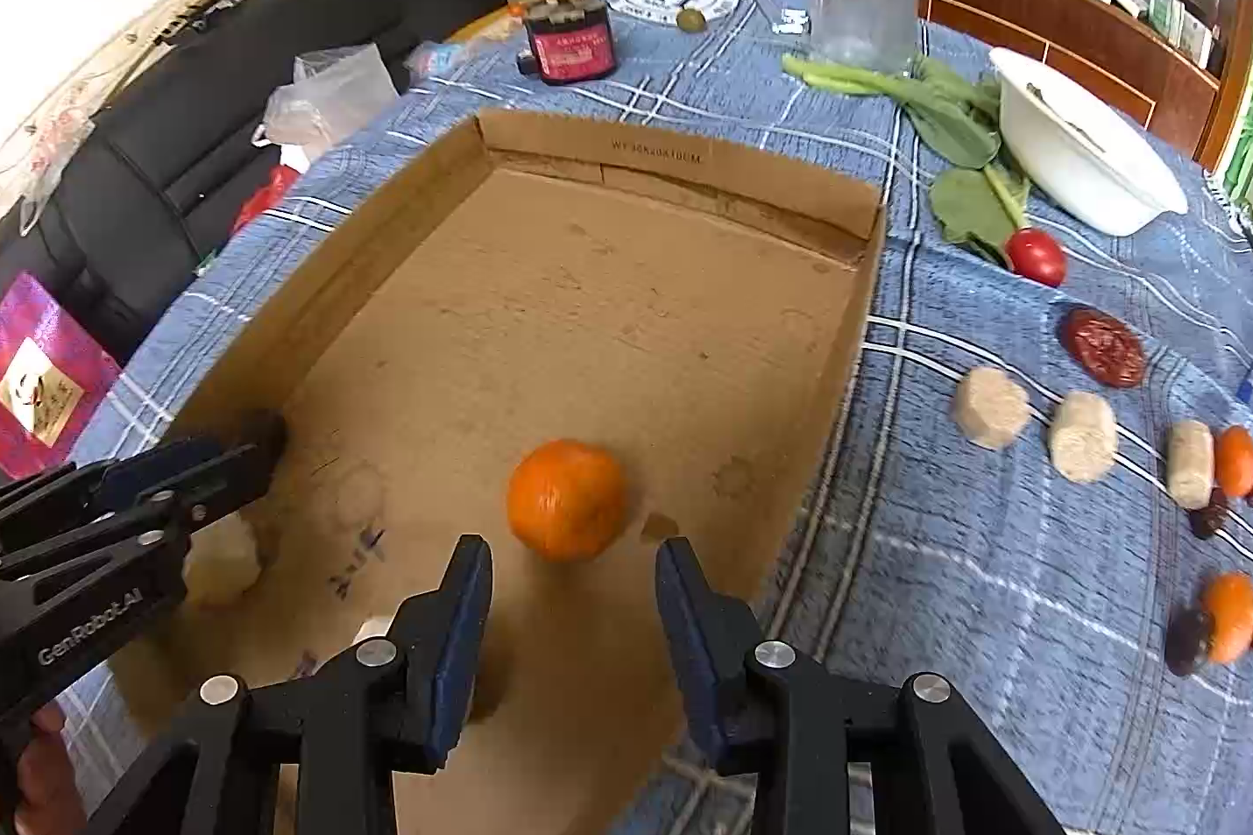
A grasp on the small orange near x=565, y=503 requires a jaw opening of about 3.3 centimeters.
